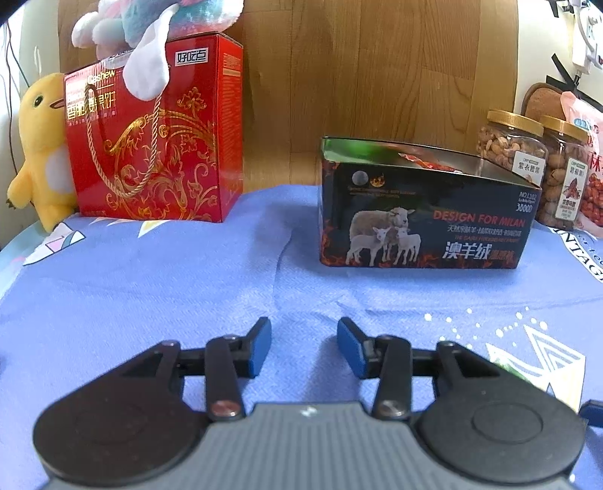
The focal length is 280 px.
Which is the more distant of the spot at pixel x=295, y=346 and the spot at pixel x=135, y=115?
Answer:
the spot at pixel x=135, y=115
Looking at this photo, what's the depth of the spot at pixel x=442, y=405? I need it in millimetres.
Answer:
57 mm
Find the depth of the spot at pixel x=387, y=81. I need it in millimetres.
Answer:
306 mm
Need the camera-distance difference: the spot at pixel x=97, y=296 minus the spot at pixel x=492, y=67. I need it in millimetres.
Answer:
-102 mm
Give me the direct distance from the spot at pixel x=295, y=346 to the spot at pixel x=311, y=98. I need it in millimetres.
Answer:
312 mm
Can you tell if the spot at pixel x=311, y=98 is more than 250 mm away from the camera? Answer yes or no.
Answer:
yes
